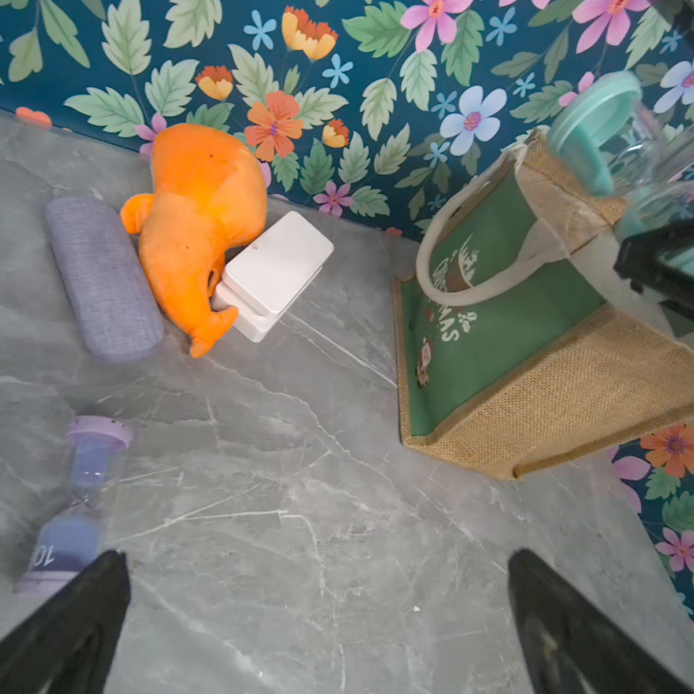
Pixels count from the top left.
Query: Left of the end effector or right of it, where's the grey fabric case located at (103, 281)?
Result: left
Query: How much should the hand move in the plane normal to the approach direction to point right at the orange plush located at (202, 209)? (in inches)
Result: 4.4 inches to the left; 1.3 inches up
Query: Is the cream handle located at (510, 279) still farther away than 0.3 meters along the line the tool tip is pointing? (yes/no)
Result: no
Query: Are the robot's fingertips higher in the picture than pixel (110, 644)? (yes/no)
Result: yes
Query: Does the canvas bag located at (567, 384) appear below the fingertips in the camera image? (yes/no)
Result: no
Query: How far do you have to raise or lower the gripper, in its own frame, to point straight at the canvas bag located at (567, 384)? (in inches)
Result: 3.3 inches down
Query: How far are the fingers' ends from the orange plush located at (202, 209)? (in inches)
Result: 13.2 inches
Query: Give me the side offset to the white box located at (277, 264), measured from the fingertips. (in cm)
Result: 4.7 centimeters to the left
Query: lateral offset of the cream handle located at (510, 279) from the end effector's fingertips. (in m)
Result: 0.156 meters to the right
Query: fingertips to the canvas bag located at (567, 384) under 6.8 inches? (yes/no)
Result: no
